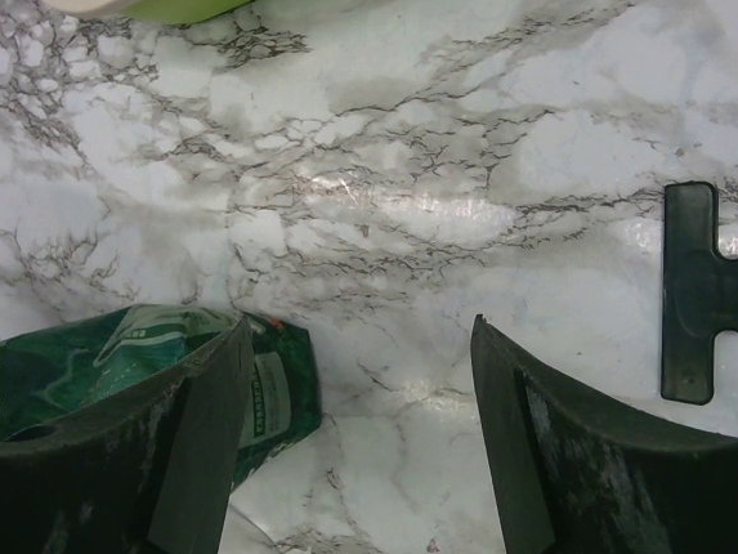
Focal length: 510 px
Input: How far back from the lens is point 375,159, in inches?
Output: approximately 11.5 inches
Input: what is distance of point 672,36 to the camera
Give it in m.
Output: approximately 0.231 metres
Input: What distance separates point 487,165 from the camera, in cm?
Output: approximately 26.7 centimetres
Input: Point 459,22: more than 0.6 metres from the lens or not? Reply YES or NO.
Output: NO
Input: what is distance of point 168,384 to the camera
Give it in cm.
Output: approximately 10.0 centimetres
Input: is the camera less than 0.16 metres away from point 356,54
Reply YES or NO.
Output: NO
